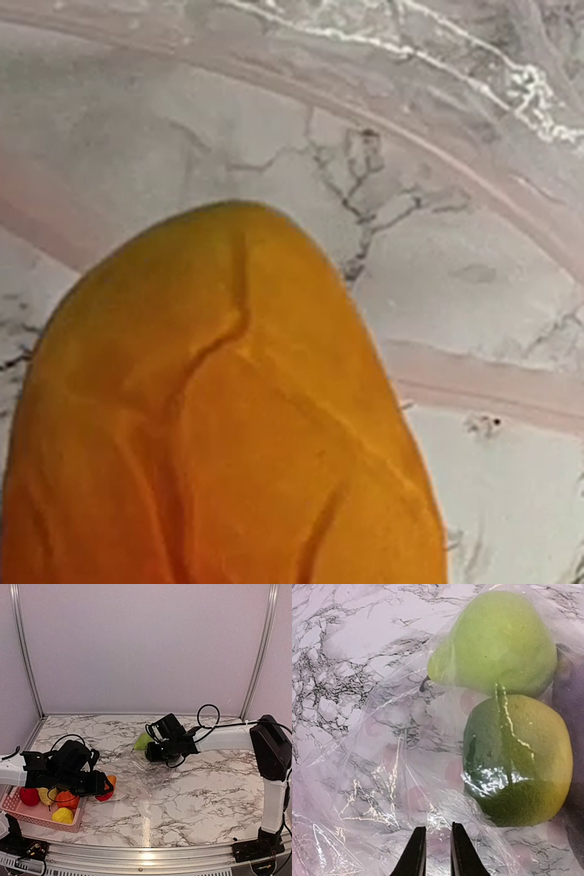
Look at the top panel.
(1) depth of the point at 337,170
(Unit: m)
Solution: About 0.226 metres
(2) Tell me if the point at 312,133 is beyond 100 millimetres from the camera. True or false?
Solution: True
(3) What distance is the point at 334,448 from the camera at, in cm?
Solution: About 8.1 centimetres
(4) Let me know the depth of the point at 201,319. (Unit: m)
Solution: About 0.085 metres
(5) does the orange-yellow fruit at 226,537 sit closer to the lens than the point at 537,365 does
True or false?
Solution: True
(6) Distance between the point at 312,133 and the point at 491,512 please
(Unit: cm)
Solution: About 12.6 centimetres
